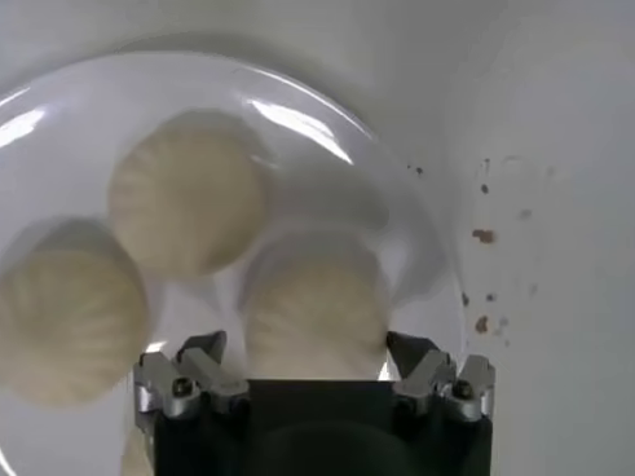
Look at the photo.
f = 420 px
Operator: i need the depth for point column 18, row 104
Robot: 7.7 inches.
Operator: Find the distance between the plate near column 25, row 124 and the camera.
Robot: 7.8 inches.
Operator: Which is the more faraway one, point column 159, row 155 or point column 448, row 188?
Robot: Point column 448, row 188.
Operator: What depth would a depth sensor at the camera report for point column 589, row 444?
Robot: 10.9 inches.
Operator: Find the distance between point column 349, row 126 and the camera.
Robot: 9.1 inches.
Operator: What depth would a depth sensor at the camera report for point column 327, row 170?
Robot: 9.2 inches.
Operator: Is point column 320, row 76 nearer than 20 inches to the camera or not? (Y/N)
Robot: Y.
